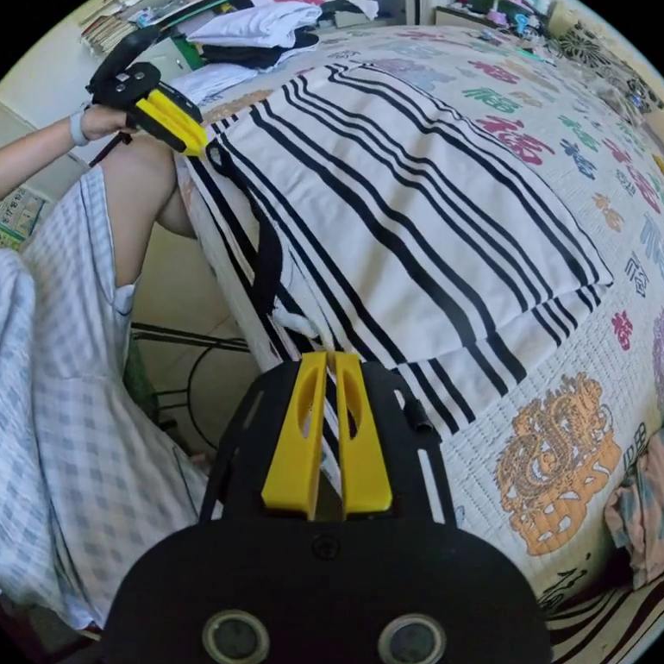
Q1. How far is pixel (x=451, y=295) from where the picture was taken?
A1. 201 millimetres

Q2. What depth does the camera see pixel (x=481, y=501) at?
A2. 172 millimetres

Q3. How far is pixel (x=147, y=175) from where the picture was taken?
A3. 317 millimetres

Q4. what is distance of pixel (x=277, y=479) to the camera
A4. 59 millimetres

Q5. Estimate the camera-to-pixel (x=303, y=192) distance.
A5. 253 millimetres

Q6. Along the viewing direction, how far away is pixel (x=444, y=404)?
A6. 195 millimetres

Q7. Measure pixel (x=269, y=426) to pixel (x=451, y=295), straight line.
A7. 190 millimetres

